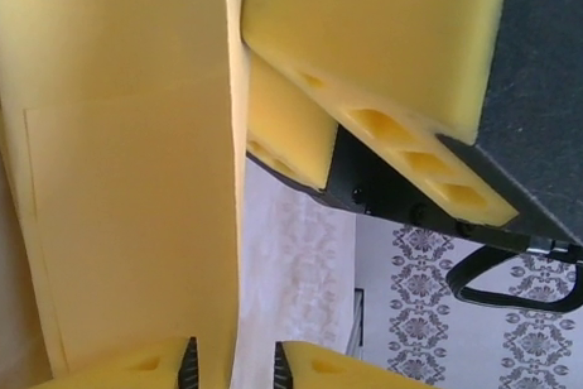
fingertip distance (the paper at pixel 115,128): 50 millimetres
